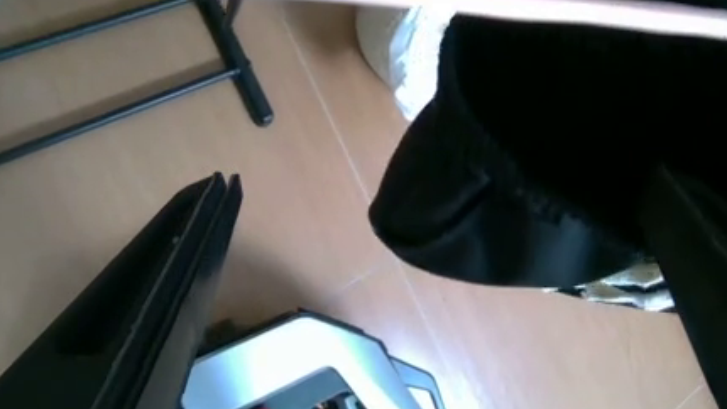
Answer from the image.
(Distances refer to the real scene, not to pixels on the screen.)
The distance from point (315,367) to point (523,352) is 0.68 m.
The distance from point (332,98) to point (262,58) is 0.17 m.
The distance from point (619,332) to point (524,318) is 0.33 m.
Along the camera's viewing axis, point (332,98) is 1.25 m out.
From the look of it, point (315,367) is 0.93 m from the camera.
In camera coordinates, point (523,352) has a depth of 1.38 m.
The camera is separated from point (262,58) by 1.21 m.
